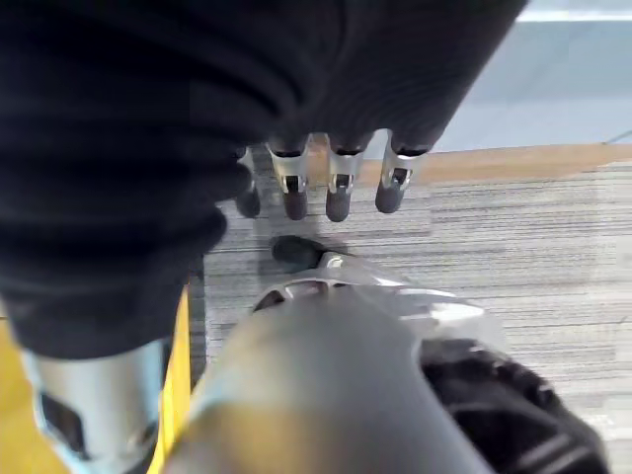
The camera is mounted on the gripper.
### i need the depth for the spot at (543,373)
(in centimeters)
59.4 centimetres

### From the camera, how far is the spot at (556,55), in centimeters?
17.9 centimetres

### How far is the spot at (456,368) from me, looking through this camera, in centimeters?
9.6 centimetres

